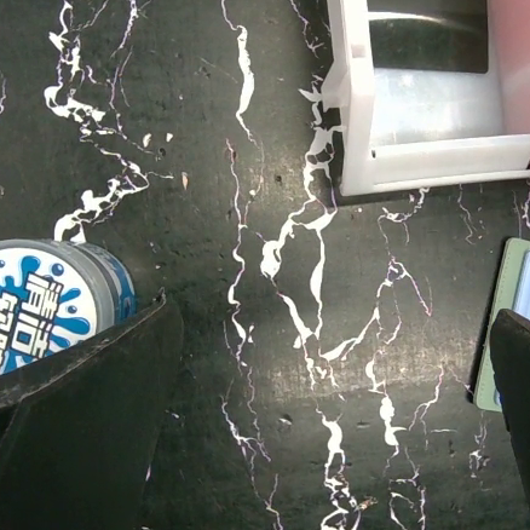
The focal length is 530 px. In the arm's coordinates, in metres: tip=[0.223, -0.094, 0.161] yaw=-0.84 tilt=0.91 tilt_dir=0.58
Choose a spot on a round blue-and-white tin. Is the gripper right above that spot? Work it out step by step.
Round blue-and-white tin: at (30, 294)
Where the gripper would land: (284, 289)
Offset right in the image ≈ -0.108 m
Offset up in the image ≈ 0.003 m
Image right, in the arm's axes = (cos(yaw), sin(yaw)) = (cos(-0.84), sin(-0.84)) = (0.667, -0.745)
Image up, in the arm's axes = (-sin(yaw), cos(yaw)) = (0.745, 0.667)
Move = offset right * image right + offset up * image up = -0.108 * (0.667, -0.745) + 0.003 * (0.745, 0.667) = (-0.070, 0.082) m
New position = tip + move = (0.223, -0.094) + (-0.070, 0.082) = (0.153, -0.012) m
Length of the move = sqrt((-0.070)^2 + 0.082^2) = 0.108 m
Lined up (within 0.02 m)? 0.108 >= 0.02, so no
